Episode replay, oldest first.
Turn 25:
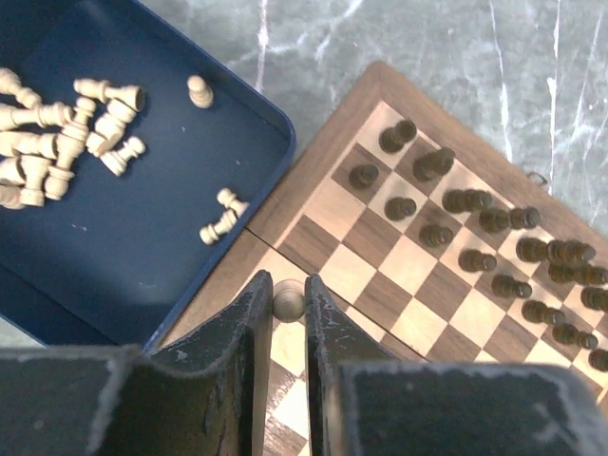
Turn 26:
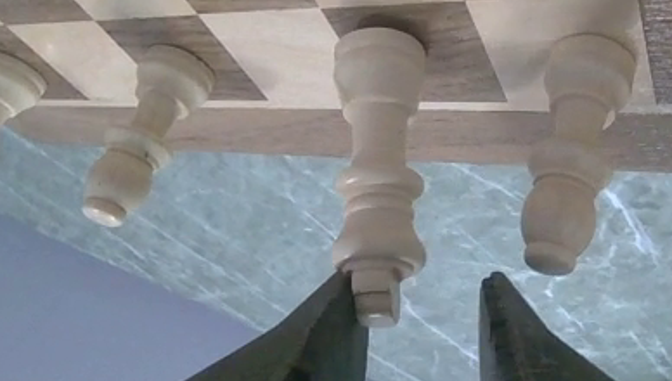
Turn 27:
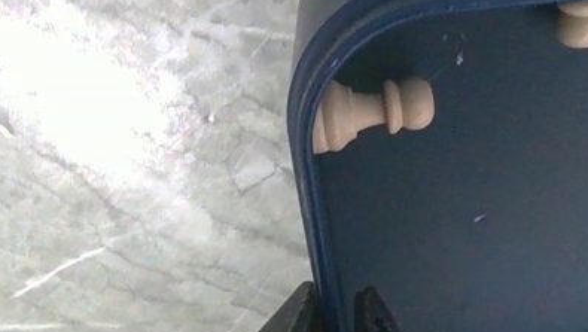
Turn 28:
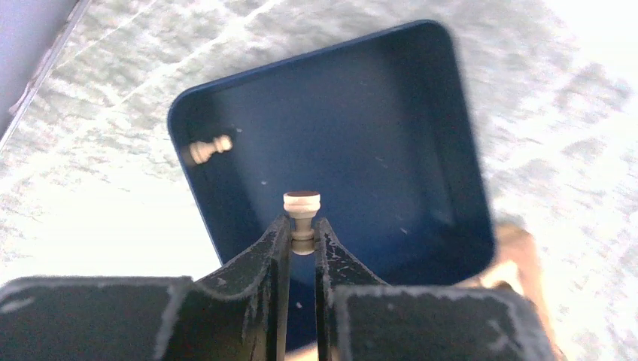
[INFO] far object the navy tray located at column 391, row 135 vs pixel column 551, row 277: pixel column 551, row 277
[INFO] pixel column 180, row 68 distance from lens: 23.1 cm
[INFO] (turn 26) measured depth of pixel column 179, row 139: 22.3 cm
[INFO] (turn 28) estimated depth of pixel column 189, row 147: 22.5 cm
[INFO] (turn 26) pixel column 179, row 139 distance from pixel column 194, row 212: 12.7 cm
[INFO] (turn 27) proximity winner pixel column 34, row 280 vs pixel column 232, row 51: pixel column 232, row 51
